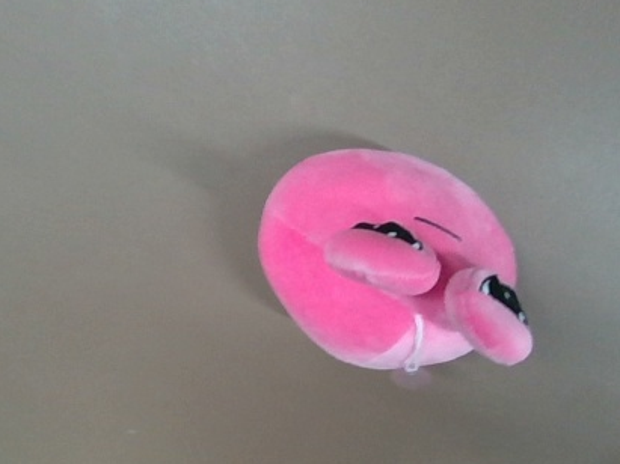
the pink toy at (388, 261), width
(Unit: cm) 17.7 centimetres.
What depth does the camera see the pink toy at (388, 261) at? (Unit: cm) 30.0 centimetres.
